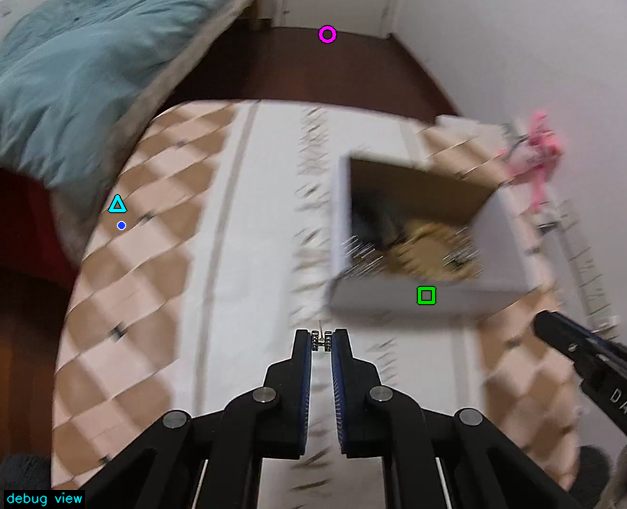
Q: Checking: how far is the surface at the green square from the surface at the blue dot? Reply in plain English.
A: Approximately 11.7 inches.
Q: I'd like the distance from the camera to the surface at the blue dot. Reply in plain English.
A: That's 10.0 inches.
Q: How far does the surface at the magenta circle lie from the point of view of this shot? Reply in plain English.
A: Around 68.7 inches.
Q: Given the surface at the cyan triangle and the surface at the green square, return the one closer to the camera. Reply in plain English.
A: The surface at the green square is in front.
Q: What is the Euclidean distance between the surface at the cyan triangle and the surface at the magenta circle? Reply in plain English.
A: Estimated: 87.0 inches.
